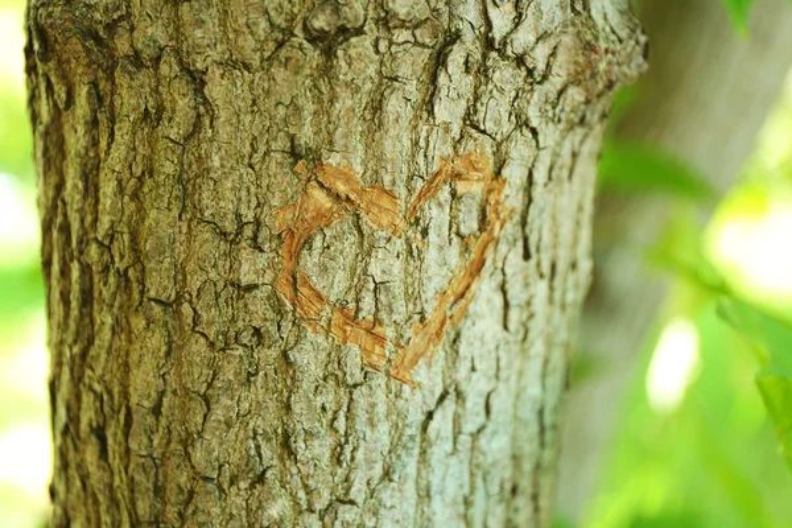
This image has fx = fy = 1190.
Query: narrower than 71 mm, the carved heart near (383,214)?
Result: No
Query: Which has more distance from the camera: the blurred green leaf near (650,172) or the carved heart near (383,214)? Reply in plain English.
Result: The blurred green leaf is the farther one.
